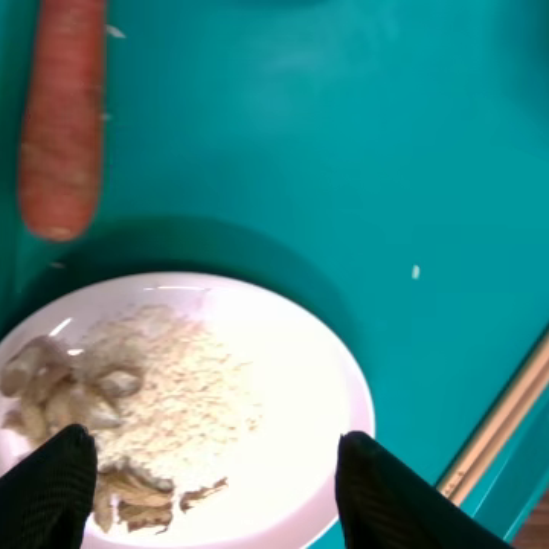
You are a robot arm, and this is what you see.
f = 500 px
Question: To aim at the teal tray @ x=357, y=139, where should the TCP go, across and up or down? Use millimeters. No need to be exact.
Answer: Right by 56 millimetres and up by 34 millimetres

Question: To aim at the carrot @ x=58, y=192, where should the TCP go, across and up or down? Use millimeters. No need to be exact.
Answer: Left by 54 millimetres and up by 23 millimetres

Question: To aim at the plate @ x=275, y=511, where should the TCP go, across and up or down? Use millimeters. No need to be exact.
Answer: Right by 31 millimetres and down by 158 millimetres

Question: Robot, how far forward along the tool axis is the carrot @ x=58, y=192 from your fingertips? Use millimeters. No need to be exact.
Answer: About 94 millimetres

